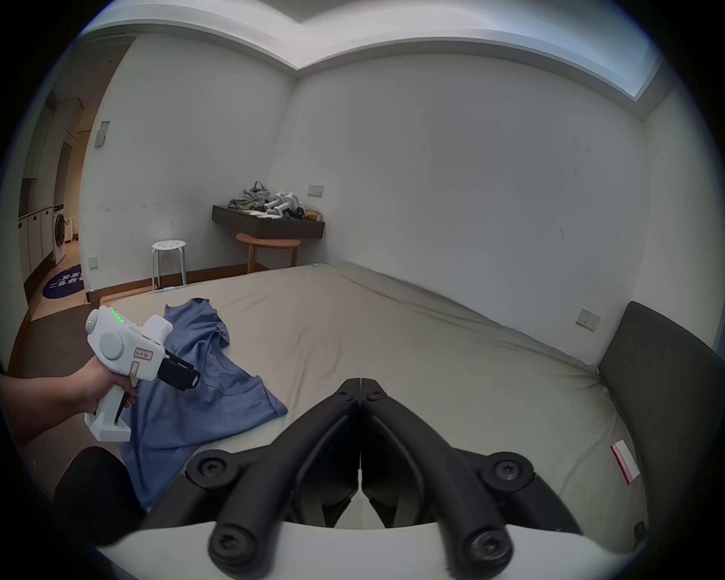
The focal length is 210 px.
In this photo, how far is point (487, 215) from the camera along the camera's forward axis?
1.052 meters

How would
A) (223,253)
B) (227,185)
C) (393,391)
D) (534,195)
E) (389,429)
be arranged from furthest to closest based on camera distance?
(223,253) > (227,185) > (534,195) > (393,391) > (389,429)

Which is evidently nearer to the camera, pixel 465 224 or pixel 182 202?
pixel 465 224

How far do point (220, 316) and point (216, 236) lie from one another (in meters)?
1.610

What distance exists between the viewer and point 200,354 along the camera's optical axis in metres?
0.402

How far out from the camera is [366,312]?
88.4cm

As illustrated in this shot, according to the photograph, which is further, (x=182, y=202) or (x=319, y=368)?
(x=182, y=202)

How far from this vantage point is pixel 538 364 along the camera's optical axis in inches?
29.00

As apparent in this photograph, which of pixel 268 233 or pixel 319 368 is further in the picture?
pixel 268 233

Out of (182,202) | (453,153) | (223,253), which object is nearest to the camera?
(453,153)

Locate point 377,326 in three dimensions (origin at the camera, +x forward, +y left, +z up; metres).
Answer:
(0.797, -0.054, -0.135)

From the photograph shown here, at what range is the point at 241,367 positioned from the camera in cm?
44.0

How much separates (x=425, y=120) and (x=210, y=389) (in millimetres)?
1695

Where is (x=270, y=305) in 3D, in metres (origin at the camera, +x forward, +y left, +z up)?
(0.751, 0.342, -0.057)

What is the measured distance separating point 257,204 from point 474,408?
74.52 inches

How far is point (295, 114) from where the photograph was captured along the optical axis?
1.621 meters

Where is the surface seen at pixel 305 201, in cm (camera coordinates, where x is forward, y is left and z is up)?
(173.7, 50.4, 78.4)

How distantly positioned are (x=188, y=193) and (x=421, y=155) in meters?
1.900

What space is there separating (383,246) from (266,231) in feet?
2.576

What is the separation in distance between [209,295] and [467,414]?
935 mm

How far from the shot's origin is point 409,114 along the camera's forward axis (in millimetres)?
1131

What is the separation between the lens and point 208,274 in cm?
177.5

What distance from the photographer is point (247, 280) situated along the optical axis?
2.934 feet
